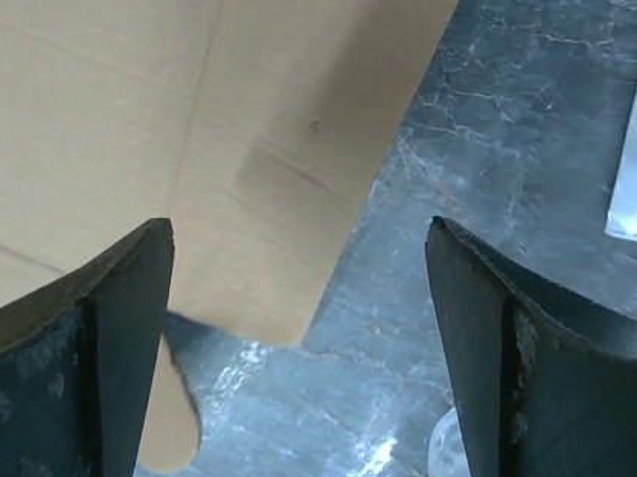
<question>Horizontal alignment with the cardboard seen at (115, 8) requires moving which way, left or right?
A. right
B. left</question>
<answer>B</answer>
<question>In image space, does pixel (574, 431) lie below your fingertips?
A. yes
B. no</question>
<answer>A</answer>
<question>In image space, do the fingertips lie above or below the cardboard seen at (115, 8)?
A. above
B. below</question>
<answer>B</answer>
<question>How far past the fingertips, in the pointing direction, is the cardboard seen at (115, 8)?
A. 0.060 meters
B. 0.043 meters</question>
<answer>A</answer>
